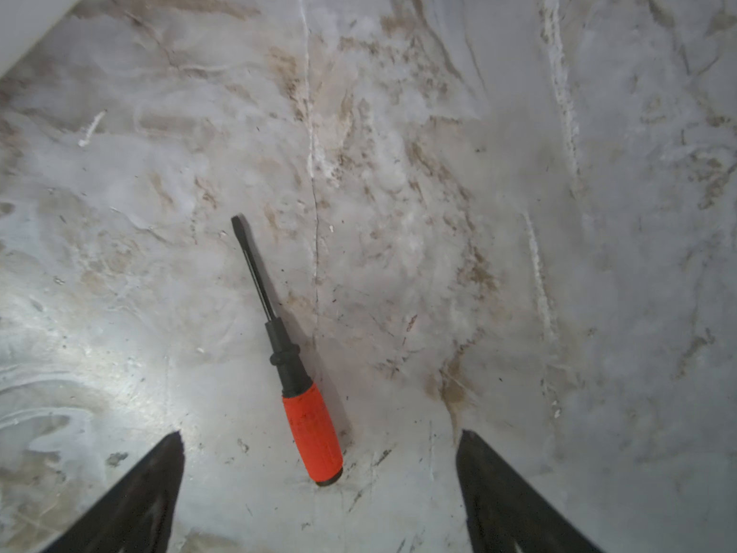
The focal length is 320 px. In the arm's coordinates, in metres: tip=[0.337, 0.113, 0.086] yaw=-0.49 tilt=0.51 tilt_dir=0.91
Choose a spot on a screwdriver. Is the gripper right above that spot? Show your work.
Screwdriver: pixel (304, 406)
Going straight down, the gripper lands at: (308, 389)
Error right in the image ≈ -0.001 m
Error up in the image ≈ -0.006 m
Image right, in the arm's axes = (cos(yaw), sin(yaw)) = (cos(-0.49), sin(-0.49)) = (0.882, -0.471)
Image up, in the arm's axes = (-sin(yaw), cos(yaw)) = (0.471, 0.882)
Move = error right × image right + error up × image up = -0.001 × (0.882, -0.471) + (-0.006) × (0.471, 0.882) = (-0.004, -0.005) m
Goal = tip + move = (0.337, 0.113) + (-0.004, -0.005) = (0.333, 0.108) m
Distance to move = √((-0.004)² + (-0.005)²) = 0.006 m
Lined up (within 0.02 m)? 0.006 < 0.02, so yes
